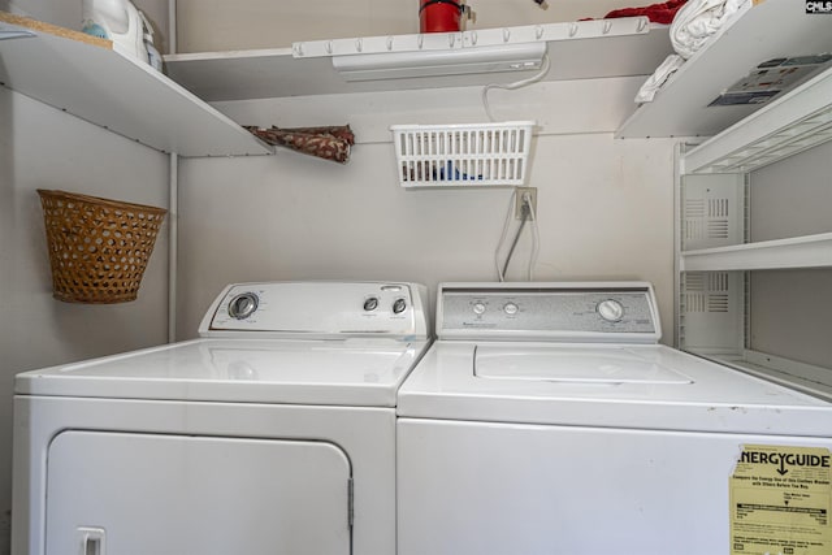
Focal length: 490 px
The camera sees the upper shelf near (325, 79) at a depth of 1.59 m.
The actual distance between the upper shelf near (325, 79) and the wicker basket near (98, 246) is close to 0.84 m.
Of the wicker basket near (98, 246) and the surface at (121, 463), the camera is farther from the wicker basket near (98, 246).
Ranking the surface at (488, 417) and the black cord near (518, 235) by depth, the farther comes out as the black cord near (518, 235).
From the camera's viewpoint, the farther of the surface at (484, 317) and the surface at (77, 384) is the surface at (484, 317).
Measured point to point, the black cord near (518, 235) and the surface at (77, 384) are 1.26 m apart.
